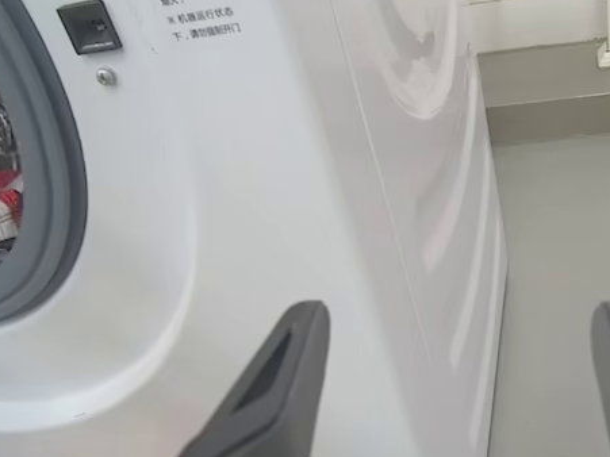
**Which is closer to where the photo was taken from, pixel column 236, row 110 or pixel column 107, row 390?
A: pixel column 236, row 110
B: pixel column 107, row 390**
A: pixel column 236, row 110

**Where along the depth axis is pixel column 555, row 131, counting from the camera?
A: 2152 millimetres
B: 1127 millimetres**
B: 1127 millimetres

**depth from camera for pixel column 425, row 12
A: 88 millimetres
B: 480 millimetres
C: 155 millimetres
D: 273 millimetres**
B: 480 millimetres

**Pixel column 22, row 52 — depth?
A: 343 millimetres
B: 721 millimetres**
A: 343 millimetres

**So how far away from us is pixel column 568, row 449 in this picture?
A: 854 millimetres
B: 600 millimetres**
B: 600 millimetres

**What's the distance from my viewpoint to pixel column 576, row 384?
A: 663 millimetres
B: 1095 millimetres**
A: 663 millimetres

**How much distance lies between pixel column 425, row 12 and pixel column 568, row 449, point to point?
A: 221 millimetres
B: 426 millimetres**
B: 426 millimetres

